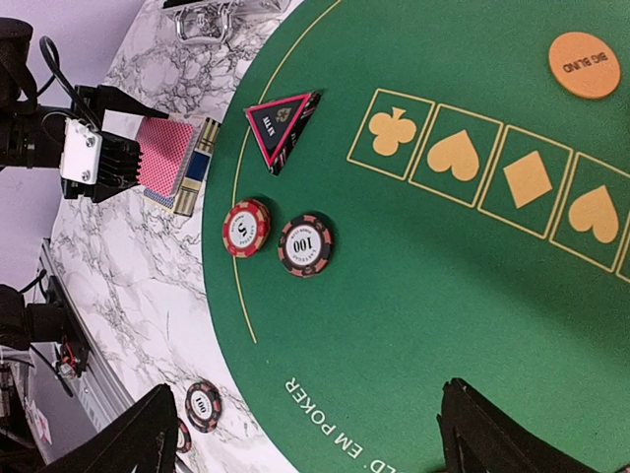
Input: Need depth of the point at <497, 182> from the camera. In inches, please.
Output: 6.7
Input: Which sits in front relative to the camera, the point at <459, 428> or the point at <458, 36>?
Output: point at <459, 428>
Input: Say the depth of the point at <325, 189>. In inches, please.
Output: 8.9
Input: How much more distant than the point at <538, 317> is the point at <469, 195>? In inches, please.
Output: 1.1
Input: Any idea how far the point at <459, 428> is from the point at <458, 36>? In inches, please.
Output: 8.9
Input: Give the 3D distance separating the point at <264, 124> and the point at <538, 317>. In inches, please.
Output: 8.9
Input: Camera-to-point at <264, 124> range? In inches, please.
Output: 9.8
